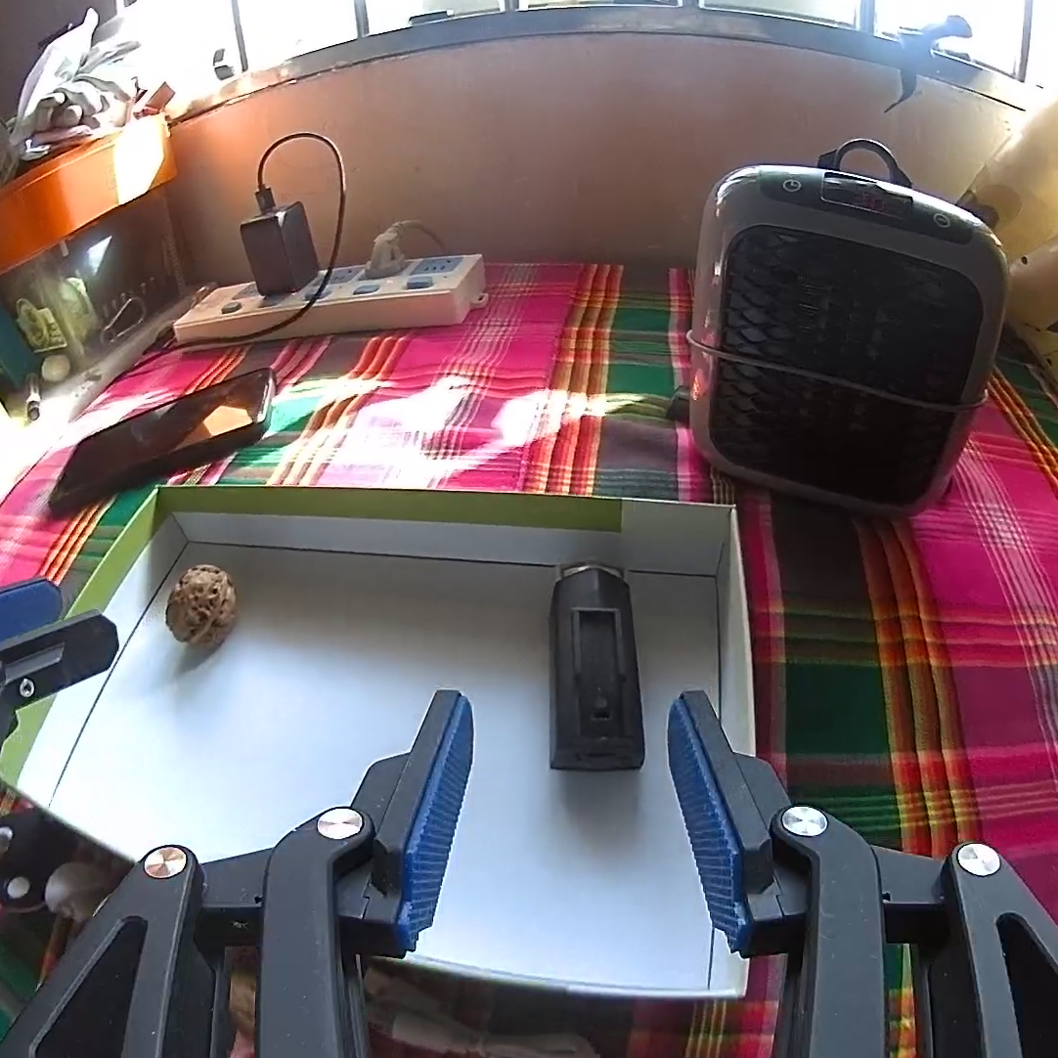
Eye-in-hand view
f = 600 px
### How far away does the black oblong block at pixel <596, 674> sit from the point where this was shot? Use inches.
The depth is 7 in.

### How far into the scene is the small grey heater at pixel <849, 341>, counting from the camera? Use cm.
Maybe 18 cm.

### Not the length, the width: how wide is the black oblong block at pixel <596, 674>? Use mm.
It measures about 25 mm.

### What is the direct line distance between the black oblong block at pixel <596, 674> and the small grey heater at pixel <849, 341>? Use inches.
approx 6 in

